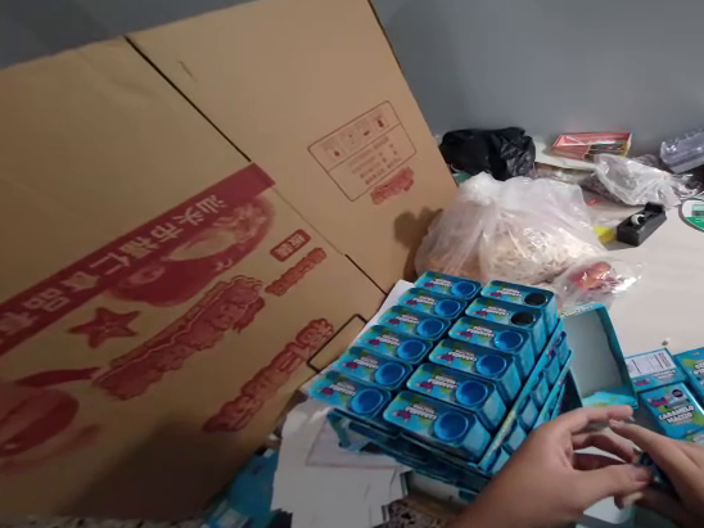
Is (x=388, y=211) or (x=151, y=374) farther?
(x=388, y=211)

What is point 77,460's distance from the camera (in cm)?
73.8

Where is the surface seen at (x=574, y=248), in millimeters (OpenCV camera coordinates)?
(468, -40, 802)

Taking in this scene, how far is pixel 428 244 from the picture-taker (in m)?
0.981

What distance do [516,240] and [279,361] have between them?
538mm

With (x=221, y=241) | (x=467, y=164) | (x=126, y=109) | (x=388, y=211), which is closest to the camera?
(x=126, y=109)

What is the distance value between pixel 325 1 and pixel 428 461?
0.854 m

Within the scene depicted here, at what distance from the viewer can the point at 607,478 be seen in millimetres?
248

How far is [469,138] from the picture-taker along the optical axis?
120.7cm

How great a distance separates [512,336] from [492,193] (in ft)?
1.654

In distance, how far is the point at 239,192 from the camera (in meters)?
0.708

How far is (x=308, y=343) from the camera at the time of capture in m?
0.892

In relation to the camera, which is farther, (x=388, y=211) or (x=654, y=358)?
(x=388, y=211)

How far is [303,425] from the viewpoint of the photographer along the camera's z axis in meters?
0.866

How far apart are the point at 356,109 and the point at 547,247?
1.688 feet

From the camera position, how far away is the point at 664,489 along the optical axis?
0.774 feet

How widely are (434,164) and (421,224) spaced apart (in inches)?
7.51

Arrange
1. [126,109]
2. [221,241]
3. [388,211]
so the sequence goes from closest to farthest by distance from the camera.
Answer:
1. [126,109]
2. [221,241]
3. [388,211]

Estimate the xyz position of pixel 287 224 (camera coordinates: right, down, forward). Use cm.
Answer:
(-9.7, -9.0, 77.5)

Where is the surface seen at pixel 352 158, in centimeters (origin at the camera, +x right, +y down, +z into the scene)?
(0.3, -26.2, 80.8)

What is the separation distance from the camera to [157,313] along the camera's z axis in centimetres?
70.4

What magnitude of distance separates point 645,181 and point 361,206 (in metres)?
0.695
